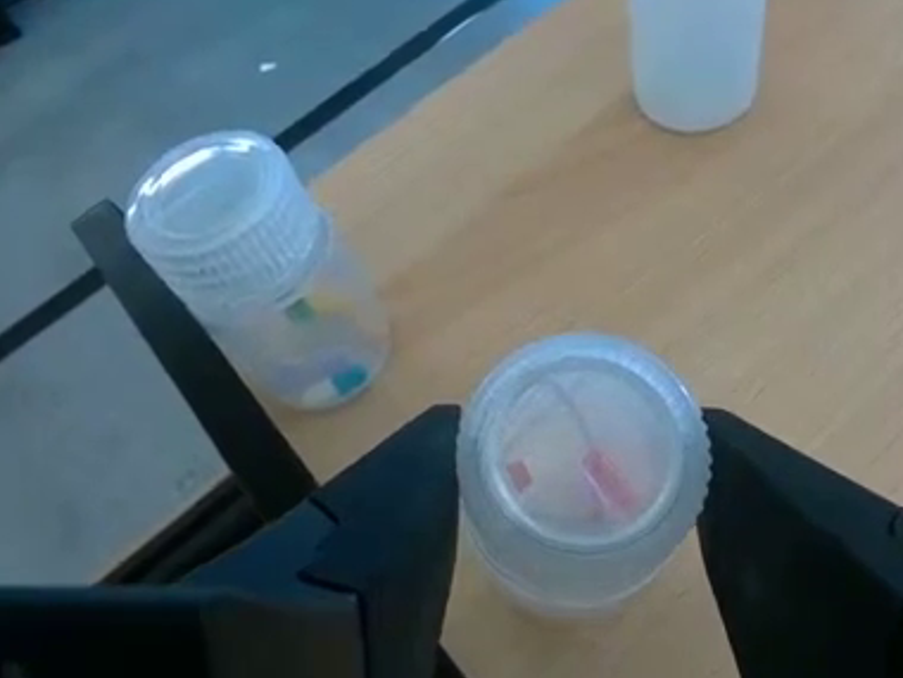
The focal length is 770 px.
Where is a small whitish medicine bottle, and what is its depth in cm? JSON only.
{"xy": [231, 231], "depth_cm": 13.9}
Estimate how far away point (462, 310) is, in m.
0.19
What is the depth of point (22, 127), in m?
1.95
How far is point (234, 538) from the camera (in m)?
0.32
